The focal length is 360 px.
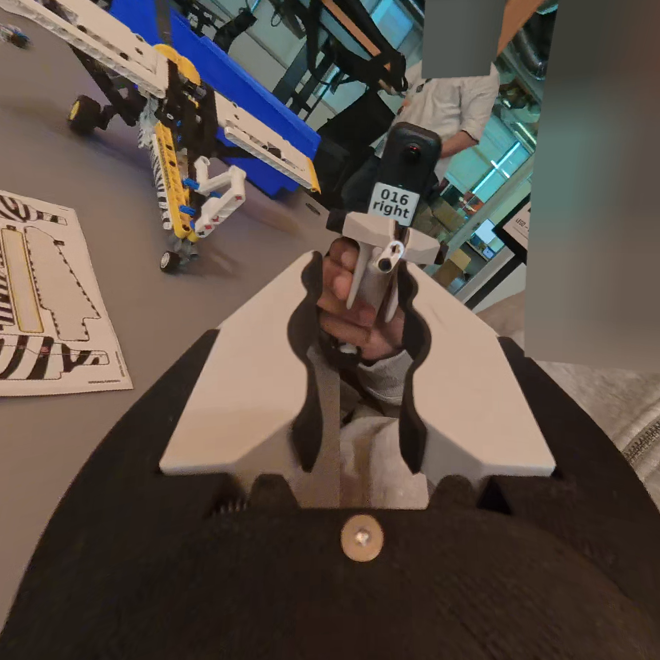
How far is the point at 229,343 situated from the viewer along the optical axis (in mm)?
94

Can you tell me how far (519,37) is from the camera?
3006mm

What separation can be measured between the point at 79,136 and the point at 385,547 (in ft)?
1.289

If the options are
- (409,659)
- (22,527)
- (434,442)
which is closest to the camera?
(409,659)

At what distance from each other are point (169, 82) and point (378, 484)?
1.053 ft

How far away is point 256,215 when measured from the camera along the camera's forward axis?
44.8 cm

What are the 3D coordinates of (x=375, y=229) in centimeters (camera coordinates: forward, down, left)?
(17.4, -5.1, -2.4)

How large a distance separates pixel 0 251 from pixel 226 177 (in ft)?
0.379

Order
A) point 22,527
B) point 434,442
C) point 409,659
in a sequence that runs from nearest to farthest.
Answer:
point 409,659
point 434,442
point 22,527

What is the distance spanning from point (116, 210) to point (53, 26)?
111mm

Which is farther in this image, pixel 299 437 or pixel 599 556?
pixel 299 437

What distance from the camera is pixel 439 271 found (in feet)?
15.529

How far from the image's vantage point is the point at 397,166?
0.279 m

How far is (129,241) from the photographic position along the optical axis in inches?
10.24

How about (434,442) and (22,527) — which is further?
(22,527)

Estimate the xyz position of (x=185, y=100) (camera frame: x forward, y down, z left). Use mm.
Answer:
(270, -177, 109)

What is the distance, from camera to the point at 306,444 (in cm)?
7.6

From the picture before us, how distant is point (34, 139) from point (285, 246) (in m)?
0.232

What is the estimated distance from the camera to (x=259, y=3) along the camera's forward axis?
4660 millimetres

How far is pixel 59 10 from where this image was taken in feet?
0.738

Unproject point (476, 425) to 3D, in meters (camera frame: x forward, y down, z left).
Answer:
(0.070, 0.018, -0.029)

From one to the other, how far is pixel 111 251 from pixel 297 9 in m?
1.824
